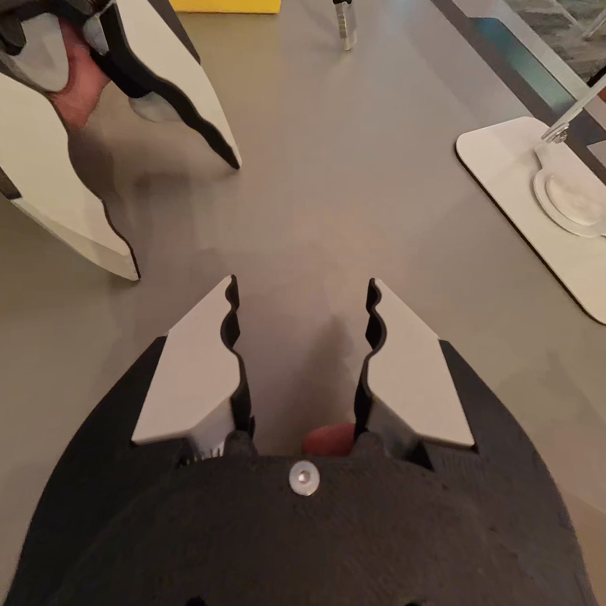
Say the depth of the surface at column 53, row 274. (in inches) 5.5 inches or so.
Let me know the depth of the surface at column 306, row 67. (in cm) Maybe 25.2 centimetres.
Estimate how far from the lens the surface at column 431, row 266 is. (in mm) Its depth is about 200 millimetres.
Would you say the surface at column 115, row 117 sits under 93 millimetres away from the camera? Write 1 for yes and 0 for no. 0
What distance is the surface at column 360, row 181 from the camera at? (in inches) Roughly 8.5 inches.
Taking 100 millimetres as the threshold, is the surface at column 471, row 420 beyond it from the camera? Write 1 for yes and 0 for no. 0
